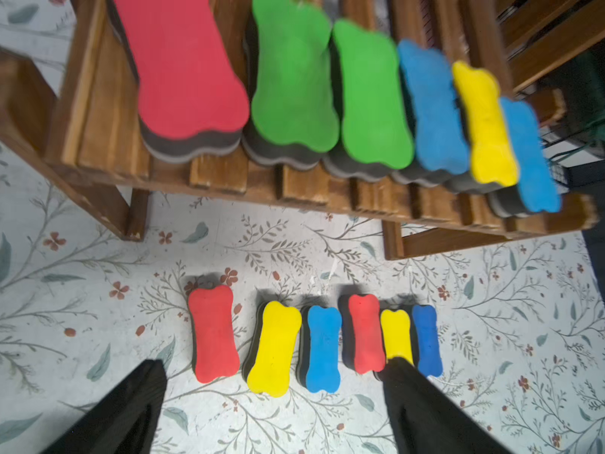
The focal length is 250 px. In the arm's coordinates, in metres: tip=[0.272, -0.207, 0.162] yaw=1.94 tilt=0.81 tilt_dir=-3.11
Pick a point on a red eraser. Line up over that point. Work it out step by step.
Red eraser: at (214, 334)
Going straight down, the gripper lands at: (221, 334)
Gap right in the image ≈ -0.005 m
Gap up in the image ≈ 0.001 m
Image right, in the arm's axes = (cos(yaw), sin(yaw)) = (cos(1.94), sin(1.94)) = (-0.361, 0.933)
Image up, in the arm's axes = (-sin(yaw), cos(yaw)) = (-0.933, -0.361)
Move = gap right · image right + gap up · image up = -0.005 · (-0.361, 0.933) + 0.001 · (-0.933, -0.361) = (0.001, -0.005) m
New position = tip + move = (0.272, -0.207) + (0.001, -0.005) = (0.273, -0.212) m
Length of the move = √(0.001² + (-0.005)²) = 0.005 m
Lined up before the move (within 0.02 m)? 0.005 < 0.02, so yes
